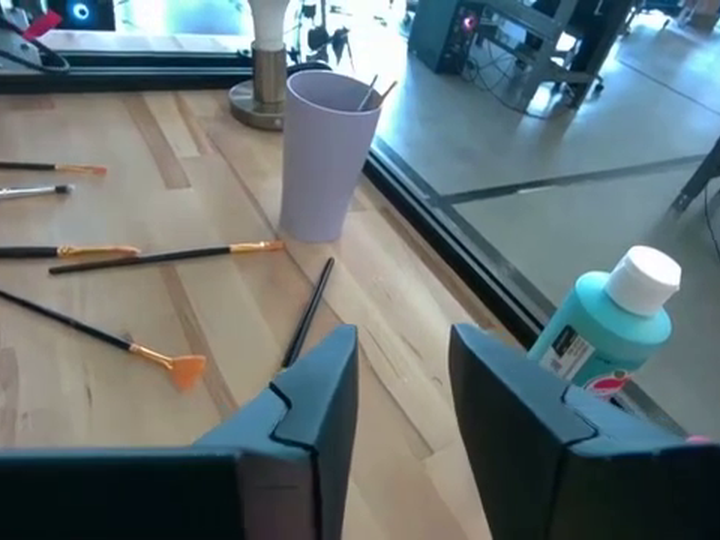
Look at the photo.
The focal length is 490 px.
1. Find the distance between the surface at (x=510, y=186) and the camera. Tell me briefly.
About 2.40m from the camera.
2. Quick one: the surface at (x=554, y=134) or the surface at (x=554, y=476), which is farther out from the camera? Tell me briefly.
Farther: the surface at (x=554, y=134)
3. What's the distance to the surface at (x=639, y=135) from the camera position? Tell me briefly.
The depth is 3.30m.
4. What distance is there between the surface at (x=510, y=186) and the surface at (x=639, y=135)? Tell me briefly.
Roughly 1.57m.
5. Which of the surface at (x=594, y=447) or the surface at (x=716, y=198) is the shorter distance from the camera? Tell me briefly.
That would be the surface at (x=594, y=447).
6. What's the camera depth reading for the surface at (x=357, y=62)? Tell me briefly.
Maybe 3.25m.
